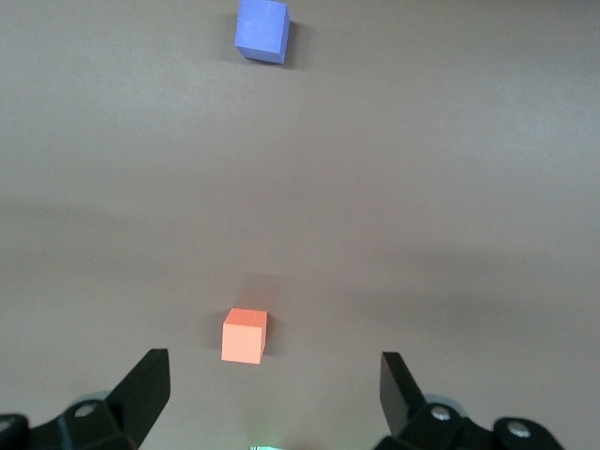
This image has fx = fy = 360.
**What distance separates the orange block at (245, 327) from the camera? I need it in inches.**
21.8 inches

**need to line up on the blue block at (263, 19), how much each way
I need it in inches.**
1.4 inches left, 11.3 inches up

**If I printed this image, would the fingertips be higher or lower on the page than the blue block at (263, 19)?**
lower

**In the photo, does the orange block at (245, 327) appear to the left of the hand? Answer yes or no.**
yes

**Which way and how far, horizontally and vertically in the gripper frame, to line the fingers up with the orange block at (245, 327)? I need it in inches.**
2.9 inches left, 5.5 inches down

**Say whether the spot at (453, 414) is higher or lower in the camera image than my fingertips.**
lower

